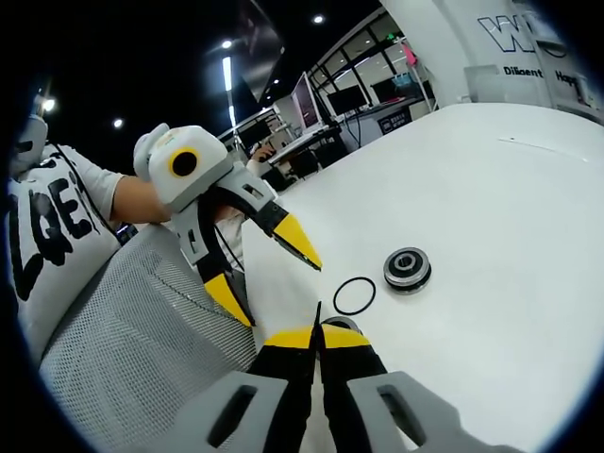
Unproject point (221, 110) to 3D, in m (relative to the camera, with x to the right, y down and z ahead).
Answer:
(-2.071, -2.799, 3.678)

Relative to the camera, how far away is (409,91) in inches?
70.53

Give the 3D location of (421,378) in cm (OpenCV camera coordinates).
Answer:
(7.3, 9.7, 8.9)

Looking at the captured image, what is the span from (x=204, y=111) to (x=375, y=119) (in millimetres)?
3660

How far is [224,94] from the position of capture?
10.232 feet

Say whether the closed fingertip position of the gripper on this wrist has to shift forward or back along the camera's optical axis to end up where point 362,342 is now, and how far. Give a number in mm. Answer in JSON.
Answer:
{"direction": "back", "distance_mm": 45}

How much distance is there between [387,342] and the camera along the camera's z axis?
127mm

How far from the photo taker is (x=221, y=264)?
5.82 inches

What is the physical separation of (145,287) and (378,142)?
2.345 feet

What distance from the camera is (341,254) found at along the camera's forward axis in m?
0.243

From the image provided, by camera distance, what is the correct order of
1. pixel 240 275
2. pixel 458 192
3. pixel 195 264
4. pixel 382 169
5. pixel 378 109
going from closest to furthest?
pixel 195 264 → pixel 458 192 → pixel 240 275 → pixel 382 169 → pixel 378 109

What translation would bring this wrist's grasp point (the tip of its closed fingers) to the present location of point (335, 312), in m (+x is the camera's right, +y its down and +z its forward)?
(0.019, 0.015, 0.051)

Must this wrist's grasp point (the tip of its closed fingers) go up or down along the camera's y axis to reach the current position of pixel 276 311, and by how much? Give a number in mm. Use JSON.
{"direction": "down", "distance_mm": 30}

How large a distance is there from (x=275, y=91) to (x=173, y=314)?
5444mm

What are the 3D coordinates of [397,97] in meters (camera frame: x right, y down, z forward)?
(1.097, -1.689, 1.928)

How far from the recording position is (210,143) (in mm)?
144

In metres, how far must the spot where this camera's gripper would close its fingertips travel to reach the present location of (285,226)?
0.077

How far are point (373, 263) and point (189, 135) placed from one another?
0.214 meters

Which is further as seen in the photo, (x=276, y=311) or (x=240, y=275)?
(x=240, y=275)

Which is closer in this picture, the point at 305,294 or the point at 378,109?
the point at 305,294

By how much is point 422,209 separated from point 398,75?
2.706m

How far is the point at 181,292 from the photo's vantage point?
20.7cm

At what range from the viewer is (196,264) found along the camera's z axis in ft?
0.484

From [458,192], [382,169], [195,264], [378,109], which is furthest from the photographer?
[378,109]

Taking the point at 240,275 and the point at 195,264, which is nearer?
the point at 195,264

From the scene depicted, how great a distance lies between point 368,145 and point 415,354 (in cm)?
66.2

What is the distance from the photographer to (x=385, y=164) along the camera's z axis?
0.414 m
